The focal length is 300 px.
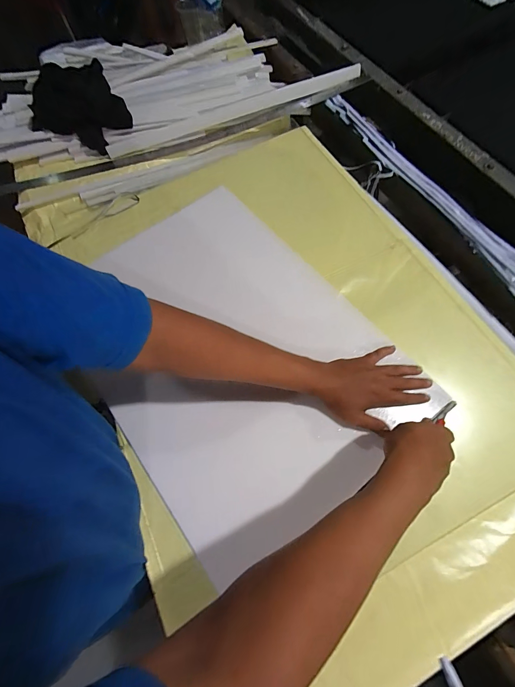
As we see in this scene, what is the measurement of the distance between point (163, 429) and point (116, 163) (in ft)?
1.993

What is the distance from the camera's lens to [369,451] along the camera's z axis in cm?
42.3

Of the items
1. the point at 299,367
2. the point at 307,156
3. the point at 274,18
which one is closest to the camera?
the point at 299,367

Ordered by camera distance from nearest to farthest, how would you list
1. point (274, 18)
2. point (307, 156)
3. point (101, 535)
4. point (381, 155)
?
point (101, 535)
point (381, 155)
point (307, 156)
point (274, 18)

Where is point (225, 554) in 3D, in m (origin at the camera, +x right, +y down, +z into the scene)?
(-0.042, 0.272, 0.387)

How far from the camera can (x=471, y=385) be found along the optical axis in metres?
0.469

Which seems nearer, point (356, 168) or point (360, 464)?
point (360, 464)

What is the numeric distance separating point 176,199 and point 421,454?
640 mm

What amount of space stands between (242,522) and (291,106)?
83.8 centimetres

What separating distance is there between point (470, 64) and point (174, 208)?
3.153 ft

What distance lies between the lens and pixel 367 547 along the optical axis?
0.829 feet

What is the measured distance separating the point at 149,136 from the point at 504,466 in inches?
36.00

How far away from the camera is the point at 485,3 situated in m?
0.860

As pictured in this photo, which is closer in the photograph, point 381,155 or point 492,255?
point 492,255

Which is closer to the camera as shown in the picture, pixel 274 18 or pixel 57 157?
pixel 57 157

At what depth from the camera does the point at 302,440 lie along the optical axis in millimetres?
444

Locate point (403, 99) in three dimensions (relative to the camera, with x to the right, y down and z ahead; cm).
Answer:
(32.7, -54.6, 67.0)

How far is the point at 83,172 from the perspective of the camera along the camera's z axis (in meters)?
0.689

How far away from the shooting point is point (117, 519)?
31.9cm

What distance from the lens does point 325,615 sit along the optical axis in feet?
0.704

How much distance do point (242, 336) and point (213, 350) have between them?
0.151ft

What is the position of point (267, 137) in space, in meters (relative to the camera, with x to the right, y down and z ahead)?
(0.024, -0.492, 0.716)

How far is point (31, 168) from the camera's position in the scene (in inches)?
26.65
